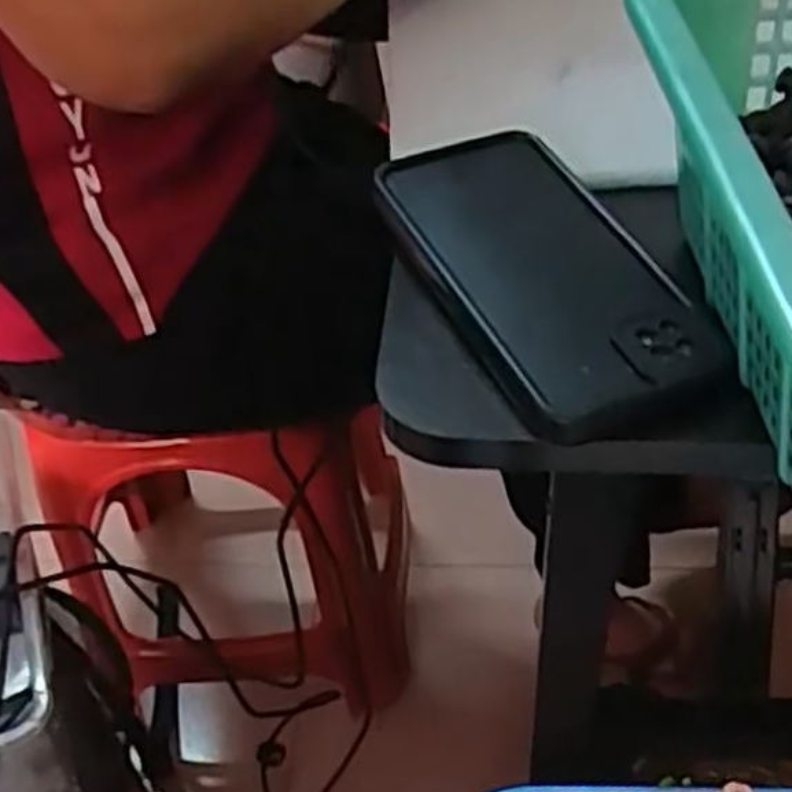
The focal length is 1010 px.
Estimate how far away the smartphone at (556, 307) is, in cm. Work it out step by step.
Edges: (448, 145), (657, 423)
Physical size across the line of sight ≈ 13.4 cm
Size in pixels = √((657 - 448)² + (423 - 145)²) = 348 px
Depth = focal length · physical size / size in pixels = 1010 · 13.4 / 348 = 38.9 cm
